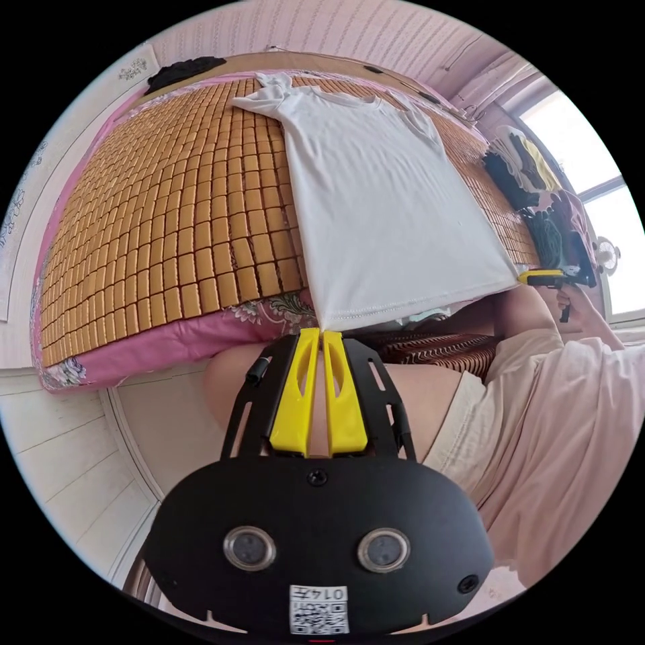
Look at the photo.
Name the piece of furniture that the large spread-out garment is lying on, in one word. Bed
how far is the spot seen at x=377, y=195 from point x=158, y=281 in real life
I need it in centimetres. 36.0 cm.
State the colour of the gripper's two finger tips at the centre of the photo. The gripper's finger tips are yellow.
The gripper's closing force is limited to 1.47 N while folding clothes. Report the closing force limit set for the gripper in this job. The gripper's closing force limit is 1.47 N.
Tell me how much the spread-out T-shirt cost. I can't tell what the T-shirt cost from the photo.
